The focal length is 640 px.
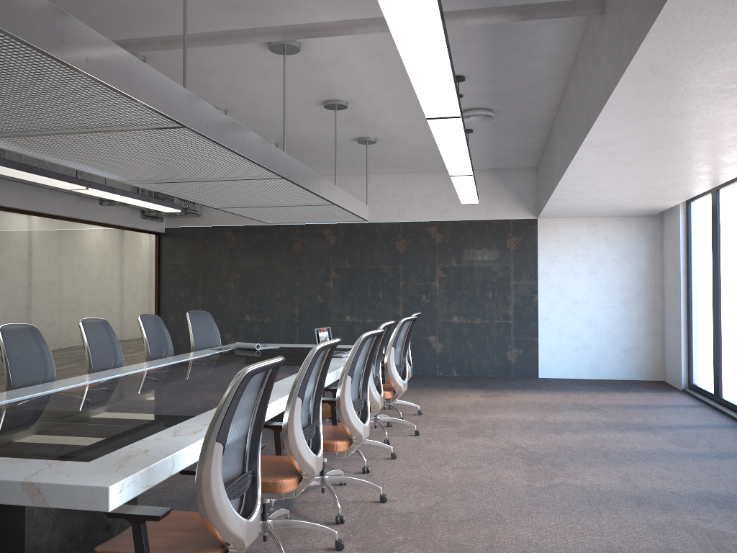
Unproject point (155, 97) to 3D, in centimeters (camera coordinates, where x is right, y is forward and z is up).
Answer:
(-103, 307, 86)

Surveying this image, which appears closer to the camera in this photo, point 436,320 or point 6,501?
point 6,501

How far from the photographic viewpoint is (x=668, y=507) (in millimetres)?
4147

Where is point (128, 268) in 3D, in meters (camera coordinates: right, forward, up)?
(-3.97, 10.57, 0.13)

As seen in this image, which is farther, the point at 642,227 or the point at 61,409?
the point at 642,227

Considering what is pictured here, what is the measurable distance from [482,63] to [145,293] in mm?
7698

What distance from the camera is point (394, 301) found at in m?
10.6

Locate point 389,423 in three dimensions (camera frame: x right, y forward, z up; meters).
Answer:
(0.21, 6.59, -1.51)

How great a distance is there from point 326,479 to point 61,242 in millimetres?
6497

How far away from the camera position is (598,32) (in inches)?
162

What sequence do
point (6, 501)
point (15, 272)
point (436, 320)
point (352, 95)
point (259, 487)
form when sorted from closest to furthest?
point (6, 501) → point (259, 487) → point (352, 95) → point (15, 272) → point (436, 320)

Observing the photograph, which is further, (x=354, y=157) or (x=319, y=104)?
(x=354, y=157)

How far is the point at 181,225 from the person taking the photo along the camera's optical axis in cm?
1143

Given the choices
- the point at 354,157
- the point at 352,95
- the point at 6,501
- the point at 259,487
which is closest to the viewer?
the point at 6,501

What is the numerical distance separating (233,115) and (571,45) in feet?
12.1

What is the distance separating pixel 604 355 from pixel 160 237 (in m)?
7.82

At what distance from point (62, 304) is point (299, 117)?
14.8 feet

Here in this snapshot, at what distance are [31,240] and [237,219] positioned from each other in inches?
142

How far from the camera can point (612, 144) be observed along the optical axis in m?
4.94

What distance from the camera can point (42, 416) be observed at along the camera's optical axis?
11.2 ft

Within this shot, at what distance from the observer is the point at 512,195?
33.8 feet

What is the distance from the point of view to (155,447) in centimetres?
274

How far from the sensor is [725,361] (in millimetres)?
7415
